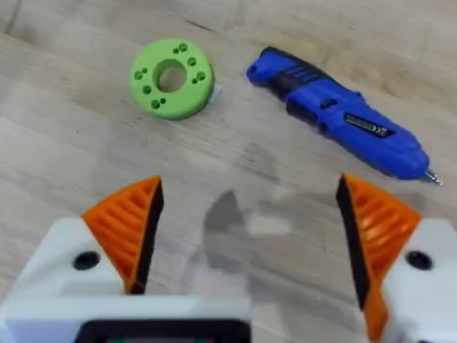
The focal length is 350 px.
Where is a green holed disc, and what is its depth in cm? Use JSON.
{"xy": [170, 52], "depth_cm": 37.9}
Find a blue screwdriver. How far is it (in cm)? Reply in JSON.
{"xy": [329, 106], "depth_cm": 34.5}
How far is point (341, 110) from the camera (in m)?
0.34
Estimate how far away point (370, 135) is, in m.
0.34
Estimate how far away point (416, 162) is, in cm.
33.3
